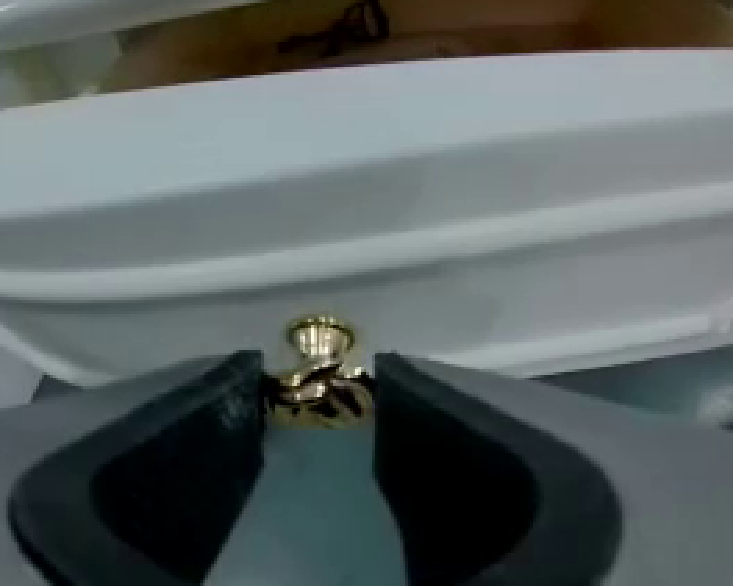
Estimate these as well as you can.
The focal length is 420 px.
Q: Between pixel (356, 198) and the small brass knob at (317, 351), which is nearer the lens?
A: Pixel (356, 198)
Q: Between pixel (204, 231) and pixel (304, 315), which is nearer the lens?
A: Pixel (204, 231)
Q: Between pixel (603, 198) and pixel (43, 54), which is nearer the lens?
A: Pixel (603, 198)
